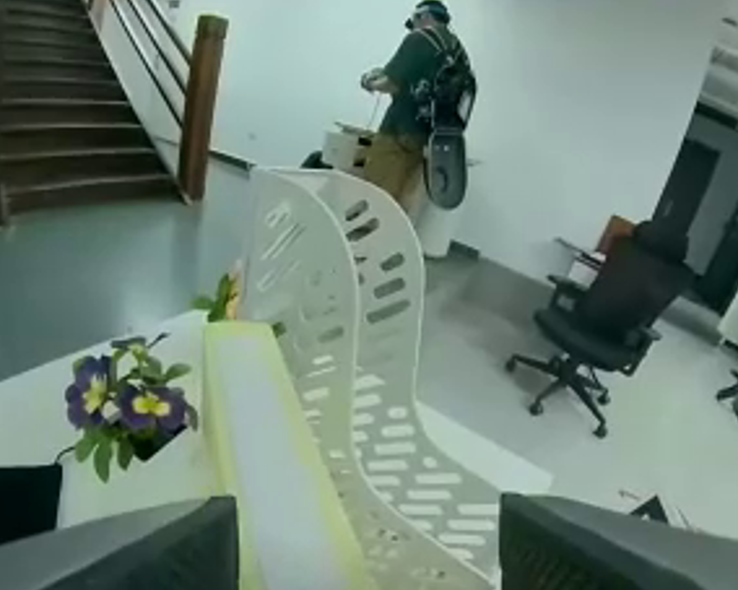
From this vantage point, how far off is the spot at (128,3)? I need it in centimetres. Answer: 278.6 cm
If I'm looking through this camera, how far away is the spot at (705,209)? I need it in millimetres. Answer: 4133 mm
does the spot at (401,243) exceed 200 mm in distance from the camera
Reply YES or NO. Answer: YES
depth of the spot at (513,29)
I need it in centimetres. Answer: 240.0 cm
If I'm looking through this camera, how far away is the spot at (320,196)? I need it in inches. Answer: 11.9 in
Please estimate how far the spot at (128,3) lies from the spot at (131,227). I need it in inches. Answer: 100.5 in
